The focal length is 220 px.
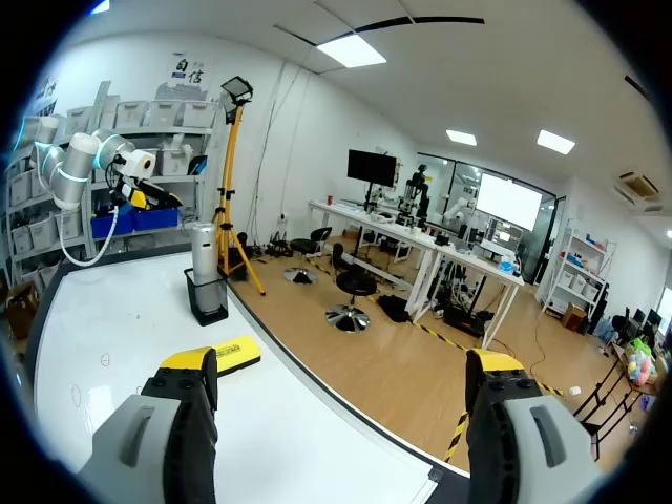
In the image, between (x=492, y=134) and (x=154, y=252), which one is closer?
(x=154, y=252)

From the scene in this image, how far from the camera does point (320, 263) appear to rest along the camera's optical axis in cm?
280.2

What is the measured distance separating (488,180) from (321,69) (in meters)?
2.712

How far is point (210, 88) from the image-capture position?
4.623 feet

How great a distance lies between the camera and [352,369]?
128.7cm

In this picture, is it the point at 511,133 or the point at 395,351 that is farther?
the point at 511,133

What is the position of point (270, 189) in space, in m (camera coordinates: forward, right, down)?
(2.692, -0.928, -0.879)

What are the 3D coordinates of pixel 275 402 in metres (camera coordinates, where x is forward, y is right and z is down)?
(0.267, -0.098, 0.216)

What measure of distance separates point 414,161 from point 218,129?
15.971ft

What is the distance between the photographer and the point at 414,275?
3.054m

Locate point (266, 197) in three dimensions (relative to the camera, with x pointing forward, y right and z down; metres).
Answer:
(2.684, -0.976, -0.764)

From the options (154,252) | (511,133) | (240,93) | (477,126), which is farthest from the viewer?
(477,126)

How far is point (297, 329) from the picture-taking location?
1.559m

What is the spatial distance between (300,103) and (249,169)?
1215mm

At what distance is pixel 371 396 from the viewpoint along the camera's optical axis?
1.094 m

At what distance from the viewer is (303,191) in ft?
10.209

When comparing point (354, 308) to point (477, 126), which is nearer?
point (354, 308)

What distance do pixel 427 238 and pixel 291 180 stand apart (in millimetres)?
1994

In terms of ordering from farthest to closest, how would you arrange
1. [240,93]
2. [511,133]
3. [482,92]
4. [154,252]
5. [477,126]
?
[477,126], [511,133], [482,92], [240,93], [154,252]

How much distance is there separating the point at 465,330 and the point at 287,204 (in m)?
2.698

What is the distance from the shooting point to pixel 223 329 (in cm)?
38.1

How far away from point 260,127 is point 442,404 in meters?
3.218

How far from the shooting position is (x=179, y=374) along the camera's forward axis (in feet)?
0.201
